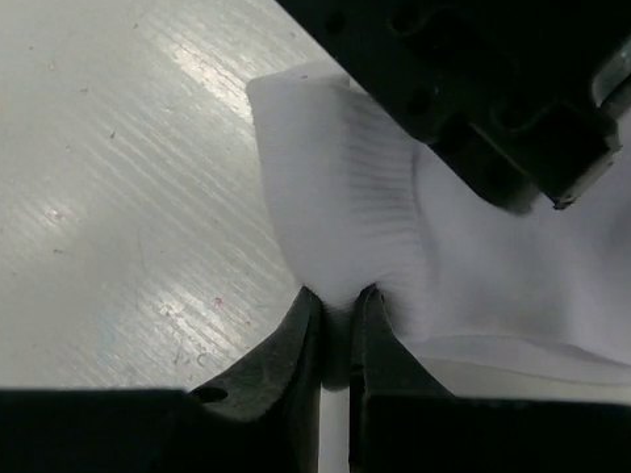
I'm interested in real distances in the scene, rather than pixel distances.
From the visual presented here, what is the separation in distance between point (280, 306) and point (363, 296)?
0.040 metres

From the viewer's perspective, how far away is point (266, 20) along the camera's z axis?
6.88 inches

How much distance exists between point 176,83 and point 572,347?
15.3cm

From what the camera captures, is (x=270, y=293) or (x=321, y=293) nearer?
(x=321, y=293)

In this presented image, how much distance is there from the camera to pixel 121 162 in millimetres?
176

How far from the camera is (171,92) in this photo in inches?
6.94

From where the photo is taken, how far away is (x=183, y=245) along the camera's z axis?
0.172 meters

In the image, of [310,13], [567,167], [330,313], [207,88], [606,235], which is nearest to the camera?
[567,167]

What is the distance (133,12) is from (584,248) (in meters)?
0.167

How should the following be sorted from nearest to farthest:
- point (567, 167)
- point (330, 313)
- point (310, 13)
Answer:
point (567, 167) < point (310, 13) < point (330, 313)

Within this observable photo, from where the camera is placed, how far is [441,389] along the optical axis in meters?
0.077

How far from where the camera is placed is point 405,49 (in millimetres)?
75

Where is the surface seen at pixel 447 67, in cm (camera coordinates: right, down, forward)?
(1.9, -2.4, 7.1)

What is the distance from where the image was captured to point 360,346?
0.100 metres

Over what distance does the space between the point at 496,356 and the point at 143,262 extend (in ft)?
0.383

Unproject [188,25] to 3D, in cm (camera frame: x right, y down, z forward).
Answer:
(-4.2, -7.1, 17.8)

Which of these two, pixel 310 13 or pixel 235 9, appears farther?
pixel 235 9

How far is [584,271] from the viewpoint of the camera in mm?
152

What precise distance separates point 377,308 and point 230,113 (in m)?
0.087

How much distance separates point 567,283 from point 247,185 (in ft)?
0.344

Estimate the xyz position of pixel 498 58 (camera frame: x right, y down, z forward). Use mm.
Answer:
(23, -23, 63)

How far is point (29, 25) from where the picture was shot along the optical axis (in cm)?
18.4

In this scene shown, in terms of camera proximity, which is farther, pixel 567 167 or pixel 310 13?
pixel 310 13
